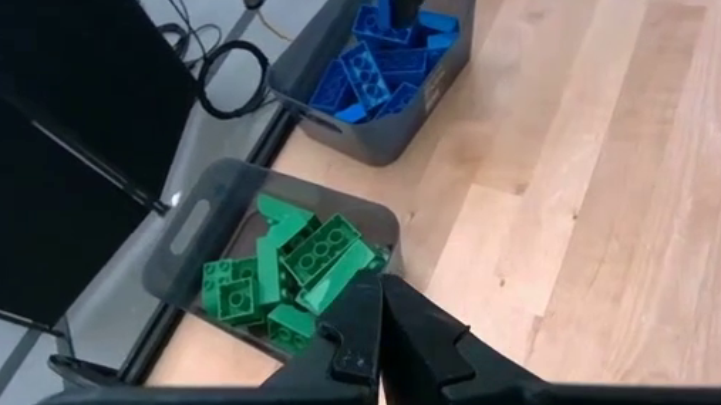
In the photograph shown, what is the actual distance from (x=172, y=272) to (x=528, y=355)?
1.021 feet

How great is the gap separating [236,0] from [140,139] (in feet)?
2.964

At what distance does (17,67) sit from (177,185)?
0.636 m

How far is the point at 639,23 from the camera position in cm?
47.7

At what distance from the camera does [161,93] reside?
1624 millimetres

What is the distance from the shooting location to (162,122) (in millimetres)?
1639

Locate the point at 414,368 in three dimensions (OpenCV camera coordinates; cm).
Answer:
(0.8, 2.6, 7.2)

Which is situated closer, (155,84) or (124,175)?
(124,175)

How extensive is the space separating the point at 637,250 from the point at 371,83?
28.5cm

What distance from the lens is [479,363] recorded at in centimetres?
6.5

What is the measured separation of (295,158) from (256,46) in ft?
5.028

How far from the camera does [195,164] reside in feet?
5.523

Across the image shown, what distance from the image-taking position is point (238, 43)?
5.561 ft

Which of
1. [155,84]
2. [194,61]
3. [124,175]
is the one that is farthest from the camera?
[194,61]

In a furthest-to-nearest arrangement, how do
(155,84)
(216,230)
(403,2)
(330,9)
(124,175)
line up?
1. (155,84)
2. (124,175)
3. (330,9)
4. (216,230)
5. (403,2)

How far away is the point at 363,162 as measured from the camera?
0.473 metres

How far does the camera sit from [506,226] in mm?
409

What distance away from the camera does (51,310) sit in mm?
1463

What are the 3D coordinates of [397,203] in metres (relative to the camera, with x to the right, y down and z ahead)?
(0.035, 0.002, 0.446)

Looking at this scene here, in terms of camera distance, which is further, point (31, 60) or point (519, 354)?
point (31, 60)

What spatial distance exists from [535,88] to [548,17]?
0.096 meters

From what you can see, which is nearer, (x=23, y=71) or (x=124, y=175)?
(x=23, y=71)

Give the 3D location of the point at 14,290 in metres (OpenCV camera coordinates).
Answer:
(-1.054, 0.268, 1.328)
